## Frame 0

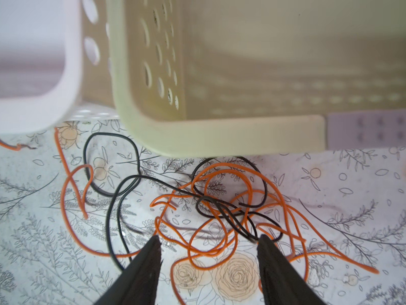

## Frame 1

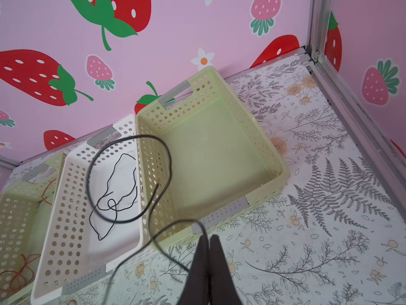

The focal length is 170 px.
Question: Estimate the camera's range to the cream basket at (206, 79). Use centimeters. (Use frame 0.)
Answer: 13.0 centimetres

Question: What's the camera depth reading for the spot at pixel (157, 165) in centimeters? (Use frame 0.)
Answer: 14.0 centimetres

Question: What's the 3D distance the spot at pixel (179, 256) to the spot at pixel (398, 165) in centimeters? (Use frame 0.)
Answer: 19.0 centimetres

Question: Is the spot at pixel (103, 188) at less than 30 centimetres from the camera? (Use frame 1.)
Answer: No

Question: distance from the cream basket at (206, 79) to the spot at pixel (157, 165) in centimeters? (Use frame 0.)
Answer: 7.4 centimetres

